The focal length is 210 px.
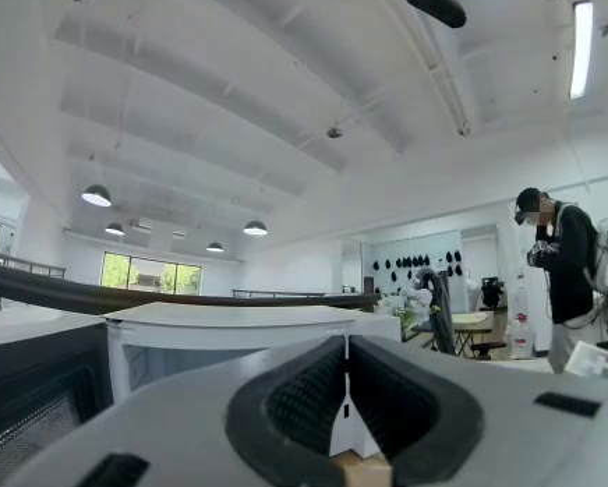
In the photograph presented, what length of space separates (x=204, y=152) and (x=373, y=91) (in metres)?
3.275

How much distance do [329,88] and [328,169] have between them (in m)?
2.128

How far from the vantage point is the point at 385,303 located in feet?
1.621

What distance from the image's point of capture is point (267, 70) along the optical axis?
7.358 feet

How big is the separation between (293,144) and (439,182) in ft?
8.477

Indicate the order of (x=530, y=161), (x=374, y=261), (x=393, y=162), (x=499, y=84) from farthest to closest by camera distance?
1. (x=374, y=261)
2. (x=393, y=162)
3. (x=530, y=161)
4. (x=499, y=84)

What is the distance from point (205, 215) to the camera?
592.7 centimetres

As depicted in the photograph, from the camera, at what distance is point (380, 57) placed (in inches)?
72.14

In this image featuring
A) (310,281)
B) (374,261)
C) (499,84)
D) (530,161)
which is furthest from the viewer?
(374,261)

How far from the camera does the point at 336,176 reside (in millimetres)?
4416

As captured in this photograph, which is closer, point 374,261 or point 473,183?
point 473,183

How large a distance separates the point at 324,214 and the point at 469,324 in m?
3.602

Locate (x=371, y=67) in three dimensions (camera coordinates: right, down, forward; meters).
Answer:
(0.758, -2.178, 1.998)

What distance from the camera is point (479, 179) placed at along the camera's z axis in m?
2.333

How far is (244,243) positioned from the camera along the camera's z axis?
21.991 feet

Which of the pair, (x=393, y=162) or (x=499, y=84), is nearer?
(x=499, y=84)

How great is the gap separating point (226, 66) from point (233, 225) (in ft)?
14.620

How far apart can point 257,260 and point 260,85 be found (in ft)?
15.454

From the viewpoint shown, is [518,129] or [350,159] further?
[350,159]

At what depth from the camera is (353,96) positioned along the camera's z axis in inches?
96.58

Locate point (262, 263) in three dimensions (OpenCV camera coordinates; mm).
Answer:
(-1190, 565, 6112)

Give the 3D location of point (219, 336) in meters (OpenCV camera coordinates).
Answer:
(-0.107, 0.116, 0.251)

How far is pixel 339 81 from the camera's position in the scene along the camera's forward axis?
225.3 cm
